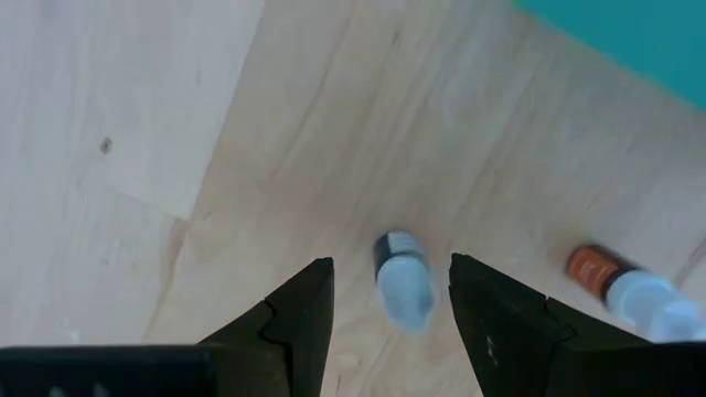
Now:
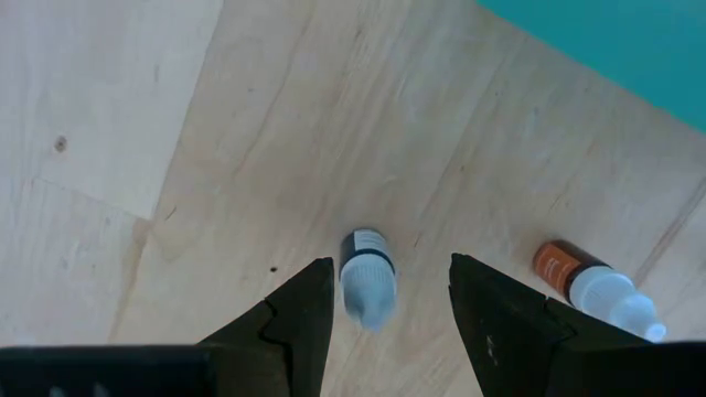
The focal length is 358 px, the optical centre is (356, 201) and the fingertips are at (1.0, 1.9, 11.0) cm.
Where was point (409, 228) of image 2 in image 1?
[442, 231]
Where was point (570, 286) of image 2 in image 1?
[608, 290]
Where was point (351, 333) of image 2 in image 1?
[382, 334]
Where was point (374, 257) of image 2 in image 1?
[410, 259]
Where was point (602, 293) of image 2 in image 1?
[643, 298]
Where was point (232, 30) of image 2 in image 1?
[272, 32]
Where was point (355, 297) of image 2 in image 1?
[395, 298]
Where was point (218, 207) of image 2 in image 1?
[253, 209]
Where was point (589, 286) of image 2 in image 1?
[628, 290]
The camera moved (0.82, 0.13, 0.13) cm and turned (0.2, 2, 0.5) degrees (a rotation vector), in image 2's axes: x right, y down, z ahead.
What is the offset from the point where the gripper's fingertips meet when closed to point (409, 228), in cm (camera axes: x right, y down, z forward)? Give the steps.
Match in image 1: (442, 231)
Lens distortion: small
Corrected for the turn = (442, 231) rotated by (-0.2, -2, -0.5) degrees = (429, 231)
Disparity in x = 429 - 409 = 20 px
Pixels from centre = 429 - 356 = 73 px
Depth = (focal length * move right - pixels from centre * move ahead) / disparity = (358 * 0.82 - 73 * 0.13) / 20 = (293.56 - 9.49) / 20 = 284.07 / 20 = 14.2 cm
Right of the camera = (x - centre x) * depth / focal length = (409 - 356) * 14.2 / 358 = 2.1 cm
Down from the camera = (y - centre y) * depth / focal length = (228 - 201) * 14.2 / 358 = 1.1 cm
From the fingertips = (right, down, depth) - fingertips = (2.1, 1.1, 14.2) - (1.0, 1.9, 11.0) = (1.1, -0.8, 3.2) cm
Would the fingertips close on that exact spot? no
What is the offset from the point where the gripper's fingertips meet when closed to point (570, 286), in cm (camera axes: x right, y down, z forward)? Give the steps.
Match in image 1: (608, 290)
Lens distortion: small
Corrected for the turn = (608, 290) rotated by (-0.2, -2, -0.5) degrees = (591, 287)
Disparity in x = 591 - 570 = 21 px
Pixels from centre = 591 - 356 = 235 px
Depth = (focal length * move right - pixels from centre * move ahead) / disparity = (358 * 0.82 - 235 * 0.13) / 21 = (293.56 - 30.55) / 21 = 263.01 / 21 = 12.5 cm
Right of the camera = (x - centre x) * depth / focal length = (570 - 356) * 12.5 / 358 = 7.5 cm
Down from the camera = (y - centre y) * depth / focal length = (286 - 201) * 12.5 / 358 = 3.0 cm
From the fingertips = (right, down, depth) - fingertips = (7.5, 3.0, 12.5) - (1.0, 1.9, 11.0) = (6.5, 1.1, 1.5) cm
Would the fingertips close on that exact spot? no
